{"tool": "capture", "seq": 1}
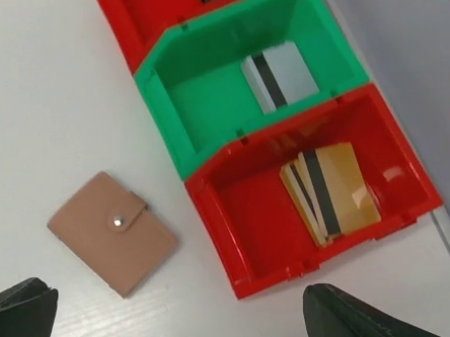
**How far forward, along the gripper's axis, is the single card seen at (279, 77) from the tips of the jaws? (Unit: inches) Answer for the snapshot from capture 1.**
12.7

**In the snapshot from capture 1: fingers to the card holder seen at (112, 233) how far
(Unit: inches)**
10.6

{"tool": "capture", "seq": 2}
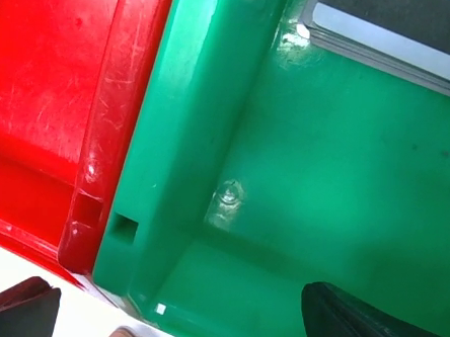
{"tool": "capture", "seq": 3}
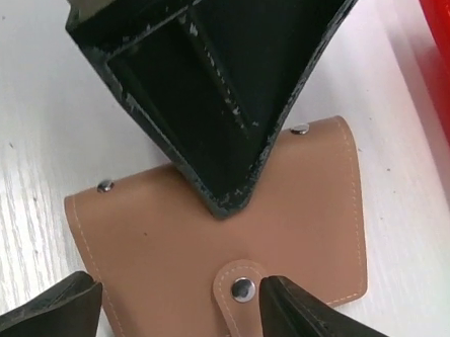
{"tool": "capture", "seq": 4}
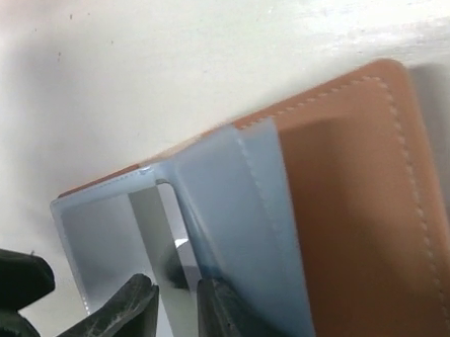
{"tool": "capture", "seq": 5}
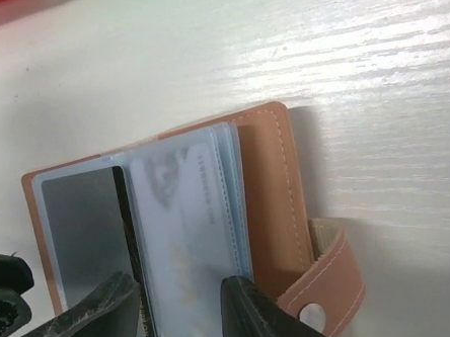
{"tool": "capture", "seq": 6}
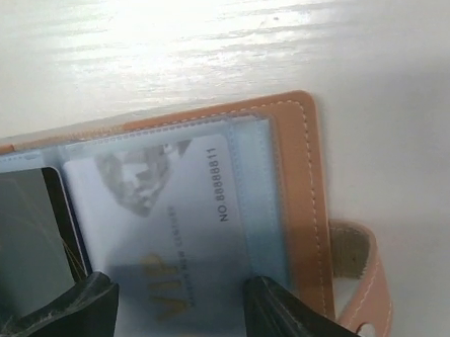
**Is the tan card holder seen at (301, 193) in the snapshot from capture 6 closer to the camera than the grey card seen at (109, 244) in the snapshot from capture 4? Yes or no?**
Yes.

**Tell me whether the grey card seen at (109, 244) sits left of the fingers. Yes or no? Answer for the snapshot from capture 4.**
Yes.

